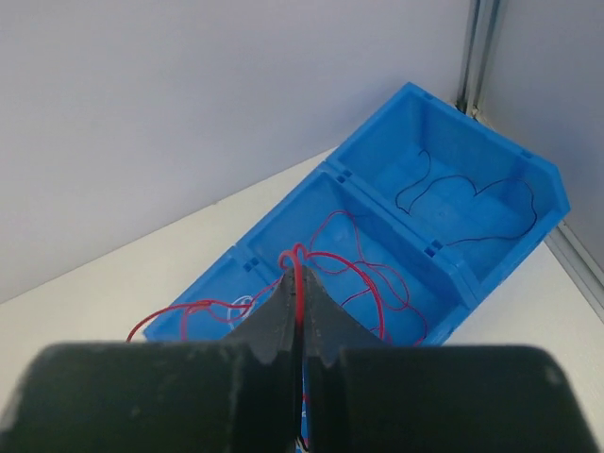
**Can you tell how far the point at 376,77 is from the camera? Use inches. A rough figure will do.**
I'd estimate 20 inches.

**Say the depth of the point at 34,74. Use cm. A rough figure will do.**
It's about 35 centimeters away.

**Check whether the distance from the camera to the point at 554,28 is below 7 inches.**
no

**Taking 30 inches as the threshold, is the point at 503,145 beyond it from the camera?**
no

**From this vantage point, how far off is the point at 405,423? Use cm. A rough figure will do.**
3 centimeters from the camera.

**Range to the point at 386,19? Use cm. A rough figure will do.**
Roughly 42 centimeters.

